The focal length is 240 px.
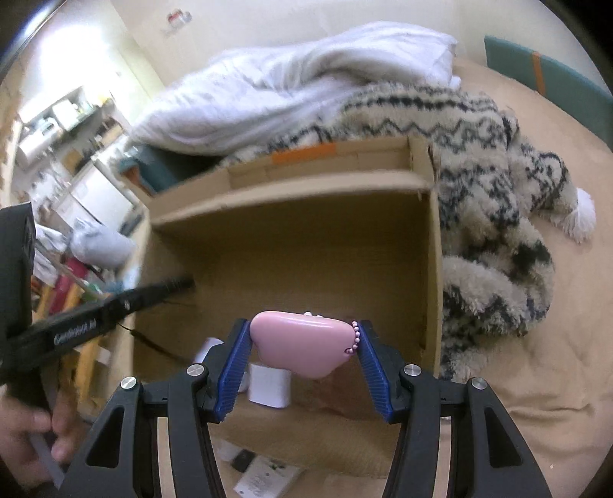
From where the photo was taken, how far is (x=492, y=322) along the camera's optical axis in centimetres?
14.7

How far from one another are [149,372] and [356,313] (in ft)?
0.814

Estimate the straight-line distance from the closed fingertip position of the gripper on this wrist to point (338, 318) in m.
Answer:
0.105

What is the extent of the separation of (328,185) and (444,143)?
228mm

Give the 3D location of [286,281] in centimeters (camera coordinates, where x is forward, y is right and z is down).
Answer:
(26.2, -2.0, 1.7)

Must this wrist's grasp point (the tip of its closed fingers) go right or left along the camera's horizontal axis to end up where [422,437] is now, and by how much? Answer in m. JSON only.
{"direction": "right", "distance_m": 0.030}

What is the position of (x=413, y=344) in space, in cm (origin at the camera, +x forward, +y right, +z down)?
(19.3, 10.0, 7.3)

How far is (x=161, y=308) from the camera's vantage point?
0.245 metres

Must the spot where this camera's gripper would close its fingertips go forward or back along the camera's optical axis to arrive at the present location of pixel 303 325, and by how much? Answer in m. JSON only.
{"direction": "back", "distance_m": 0.020}

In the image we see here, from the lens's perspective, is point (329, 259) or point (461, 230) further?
point (329, 259)

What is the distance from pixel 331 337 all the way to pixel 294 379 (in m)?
0.149

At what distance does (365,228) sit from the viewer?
198 millimetres

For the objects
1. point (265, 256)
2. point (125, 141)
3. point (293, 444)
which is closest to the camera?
point (293, 444)

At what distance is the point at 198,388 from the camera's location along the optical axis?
2.66 inches

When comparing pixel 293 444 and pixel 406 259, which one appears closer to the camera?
pixel 293 444

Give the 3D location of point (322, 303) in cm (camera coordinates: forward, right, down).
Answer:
(23.9, 1.7, 3.9)

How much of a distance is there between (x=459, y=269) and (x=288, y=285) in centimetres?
17.6

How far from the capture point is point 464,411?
5.5 centimetres

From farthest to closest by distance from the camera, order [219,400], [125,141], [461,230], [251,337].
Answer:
[125,141], [461,230], [251,337], [219,400]

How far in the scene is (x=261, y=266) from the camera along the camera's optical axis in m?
0.280

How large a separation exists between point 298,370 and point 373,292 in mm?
133

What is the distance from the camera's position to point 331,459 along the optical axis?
0.120m

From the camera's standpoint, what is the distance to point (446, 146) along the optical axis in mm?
247

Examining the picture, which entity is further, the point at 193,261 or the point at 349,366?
the point at 193,261

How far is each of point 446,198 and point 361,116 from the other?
0.194 metres

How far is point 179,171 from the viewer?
20.97 inches

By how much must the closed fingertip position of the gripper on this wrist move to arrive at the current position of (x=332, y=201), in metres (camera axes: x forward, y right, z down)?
(0.029, 0.018, -0.081)
